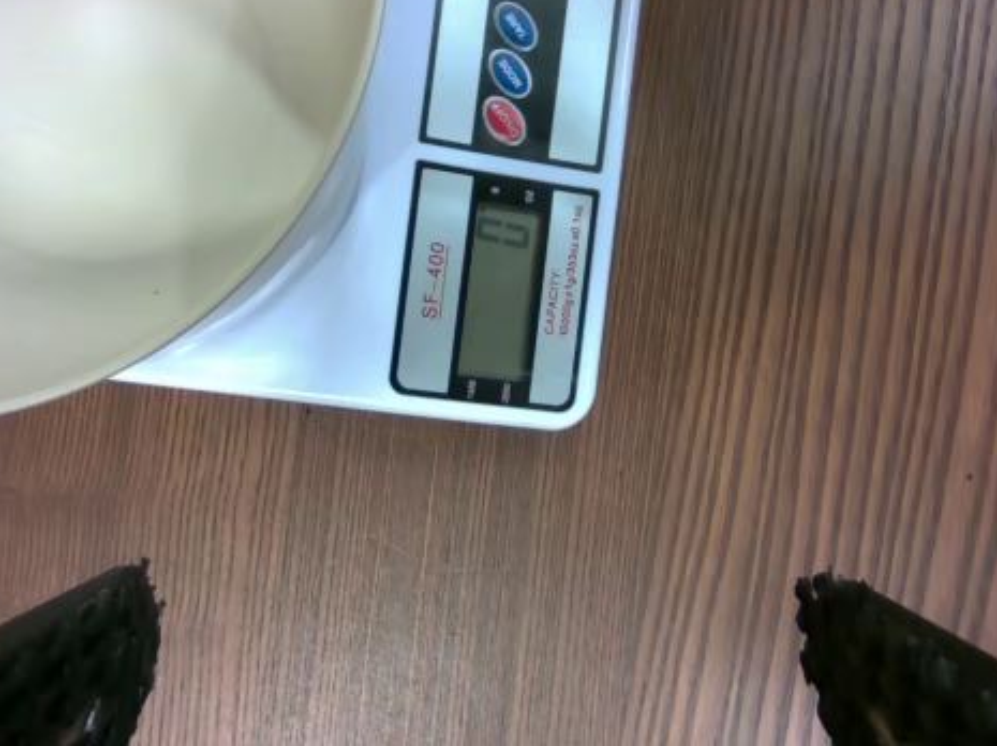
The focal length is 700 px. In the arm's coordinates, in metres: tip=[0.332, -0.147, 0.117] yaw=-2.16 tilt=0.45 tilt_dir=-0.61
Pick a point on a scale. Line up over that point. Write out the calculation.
Scale: pixel (417, 309)
Where the gripper would land: (490, 466)
Gap right in the image ≈ -0.021 m
Gap up in the image ≈ 0.048 m
Image right, in the arm's axes = (cos(yaw), sin(yaw)) = (cos(-2.16), sin(-2.16)) = (-0.556, -0.831)
Image up, in the arm's axes = (-sin(yaw), cos(yaw)) = (0.831, -0.556)
Move = gap right × image right + gap up × image up = -0.021 × (-0.556, -0.831) + 0.048 × (0.831, -0.556) = (0.052, -0.009) m
Goal = tip + move = (0.332, -0.147) + (0.052, -0.009) = (0.384, -0.156) m
Distance to move = √(0.052² + (-0.009)²) = 0.053 m
Already lined up (within 0.02 m)? 0.053 ≥ 0.02, so no
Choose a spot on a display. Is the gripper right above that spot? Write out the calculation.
Display: pixel (507, 241)
Where the gripper would land: (490, 466)
Gap right in the image ≈ 0.004 m
Gap up in the image ≈ 0.069 m
Image right, in the arm's axes = (cos(yaw), sin(yaw)) = (cos(-2.16), sin(-2.16)) = (-0.556, -0.831)
Image up, in the arm's axes = (-sin(yaw), cos(yaw)) = (0.831, -0.556)
Move = gap right × image right + gap up × image up = 0.004 × (-0.556, -0.831) + 0.069 × (0.831, -0.556) = (0.055, -0.042) m
Goal = tip + move = (0.332, -0.147) + (0.055, -0.042) = (0.387, -0.189) m
Distance to move = √(0.055² + (-0.042)²) = 0.069 m
Lined up (within 0.02 m)? 0.069 ≥ 0.02, so no
